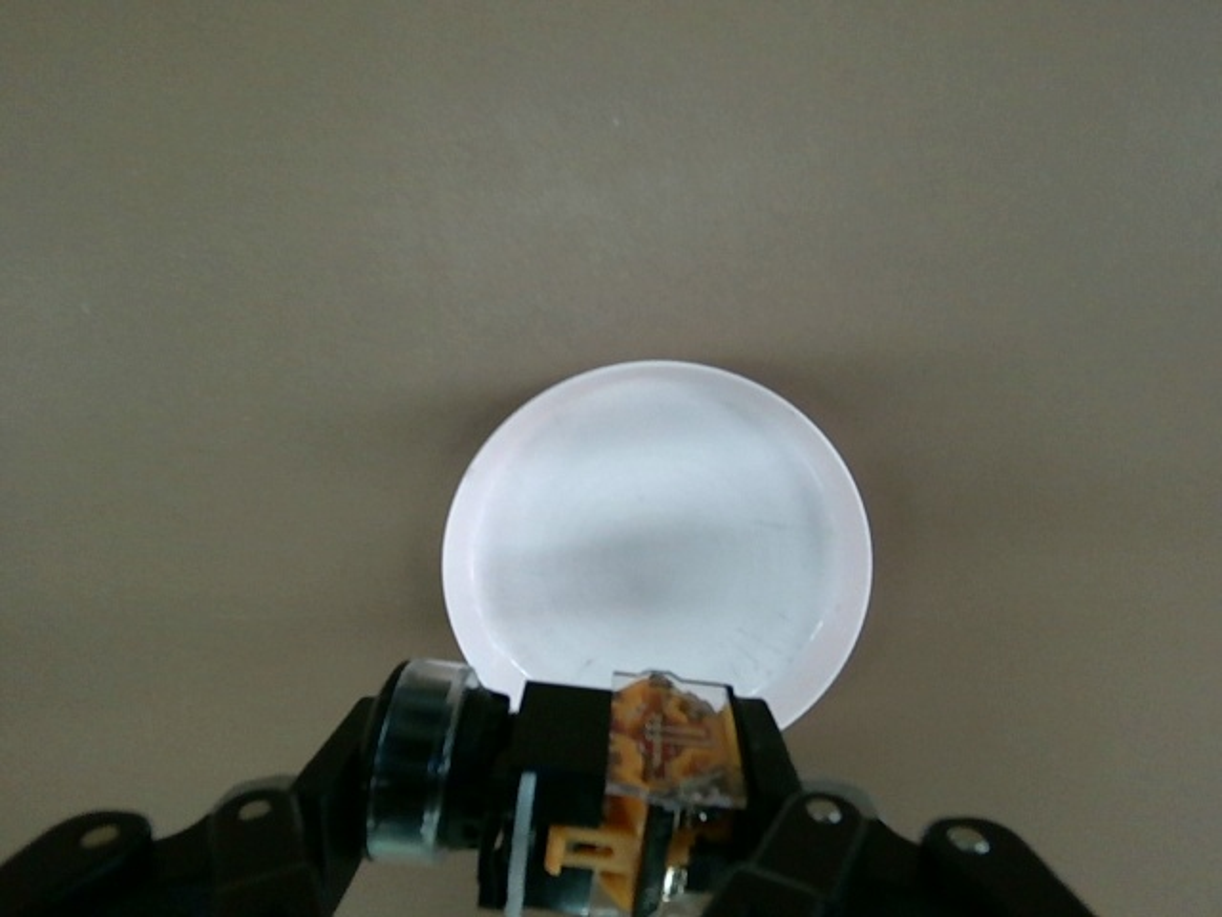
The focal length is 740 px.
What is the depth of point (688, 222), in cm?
30.8
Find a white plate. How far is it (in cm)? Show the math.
Pixel: (659, 516)
Endpoints: (449, 519), (870, 555)
Apparent size = sqrt((870 - 449)**2 + (555 - 519)**2) = 423 px
True size ~ 18.1 cm
Distance from the camera = focal length * true size / apparent size = 740 * 18.1 / 423 = 31.7 cm
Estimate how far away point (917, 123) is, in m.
0.299
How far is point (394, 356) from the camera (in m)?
0.321
